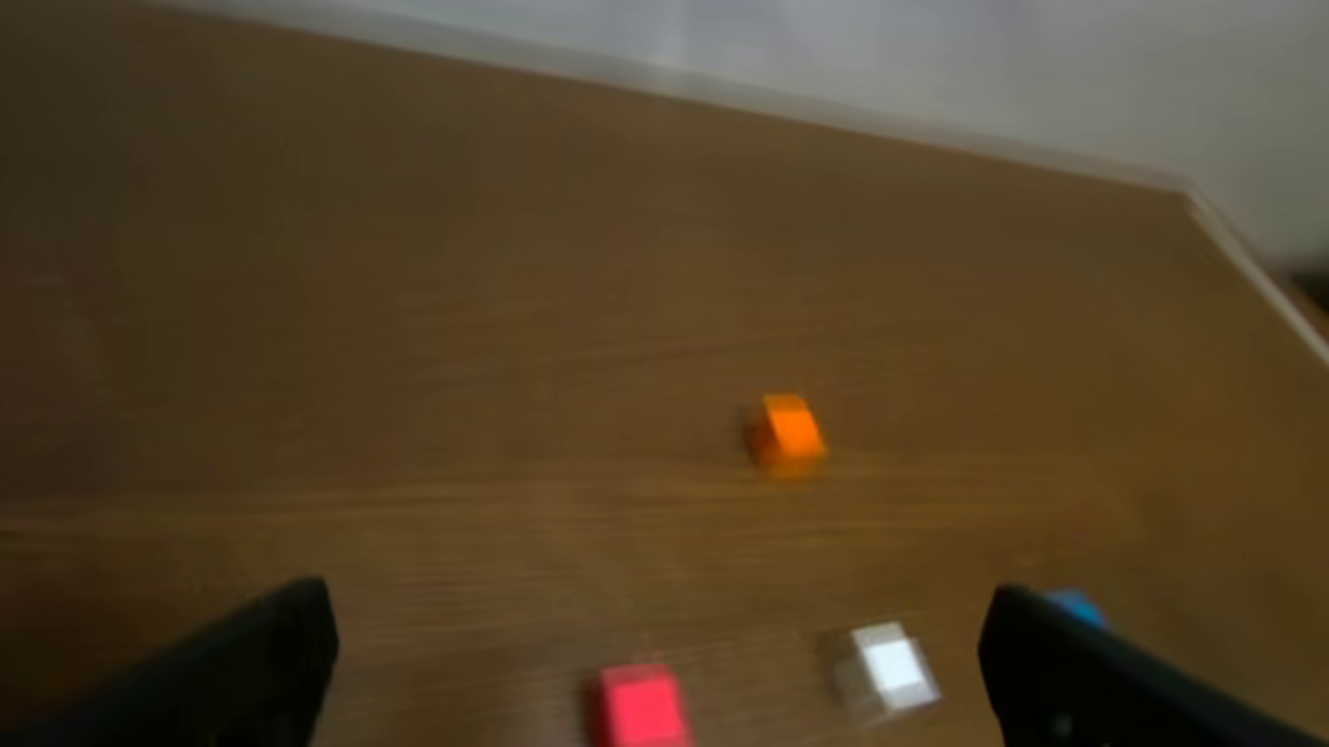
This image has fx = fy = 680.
After applying np.flipud to the image, which would appear higher, the small orange cube seen at [785, 436] or the white cube seen at [887, 685]?
Answer:
The white cube.
To push the white cube seen at [887, 685] off the farther of the photo's left and right edges, which side of it do I poke, right or left?
Answer:
Right.
